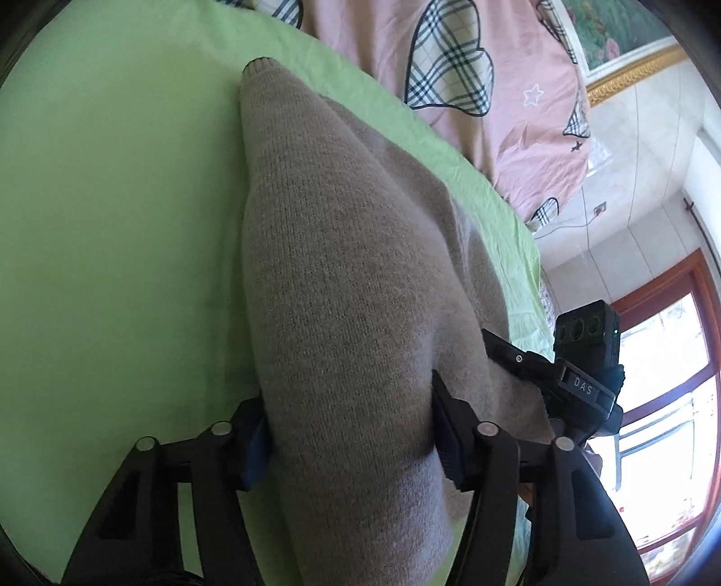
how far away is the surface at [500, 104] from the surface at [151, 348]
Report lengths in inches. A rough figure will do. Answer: 21 in
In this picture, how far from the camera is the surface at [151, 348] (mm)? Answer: 82 mm
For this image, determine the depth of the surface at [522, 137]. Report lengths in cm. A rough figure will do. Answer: 41 cm
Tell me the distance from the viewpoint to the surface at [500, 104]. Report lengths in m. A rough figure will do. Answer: 0.33 m
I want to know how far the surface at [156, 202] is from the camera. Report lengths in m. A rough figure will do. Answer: 0.09 m
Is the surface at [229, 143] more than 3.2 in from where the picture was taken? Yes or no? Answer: yes
